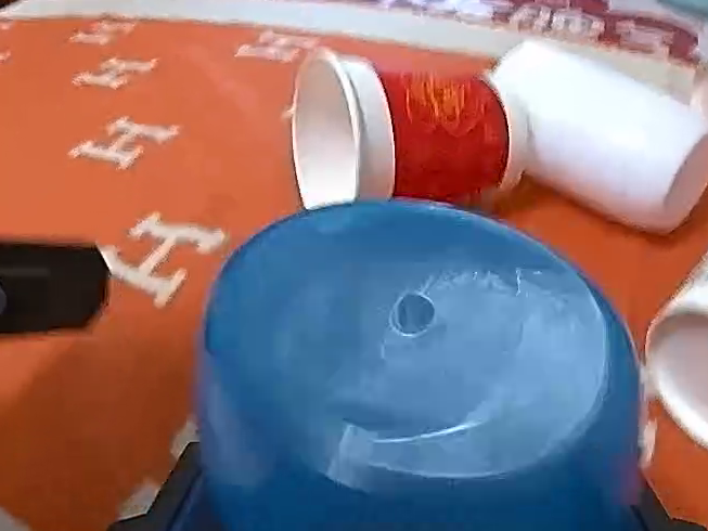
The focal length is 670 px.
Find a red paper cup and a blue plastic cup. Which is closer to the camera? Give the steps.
Red paper cup: at (374, 136), depth ≈ 22.7 cm
Blue plastic cup: at (422, 400), depth ≈ 7.2 cm
Compare the depths: 7.2 < 22.7
Closer to the camera: blue plastic cup
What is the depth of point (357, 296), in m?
0.08
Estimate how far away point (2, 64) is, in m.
0.45
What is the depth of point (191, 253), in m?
0.26
